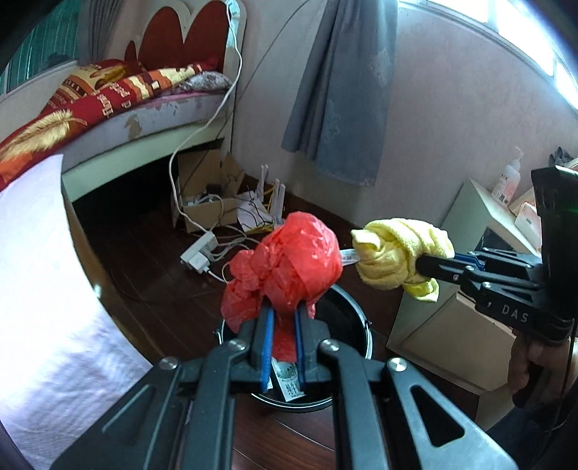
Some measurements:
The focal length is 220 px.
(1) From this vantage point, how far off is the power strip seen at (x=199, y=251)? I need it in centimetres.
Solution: 65 cm
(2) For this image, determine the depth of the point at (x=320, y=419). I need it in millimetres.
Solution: 398 mm
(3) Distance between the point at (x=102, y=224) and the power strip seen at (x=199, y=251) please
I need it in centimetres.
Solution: 55 cm
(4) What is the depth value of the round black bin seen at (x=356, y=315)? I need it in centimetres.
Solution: 35 cm
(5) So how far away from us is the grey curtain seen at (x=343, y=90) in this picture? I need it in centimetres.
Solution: 44 cm
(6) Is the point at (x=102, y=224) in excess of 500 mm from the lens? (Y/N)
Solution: Y
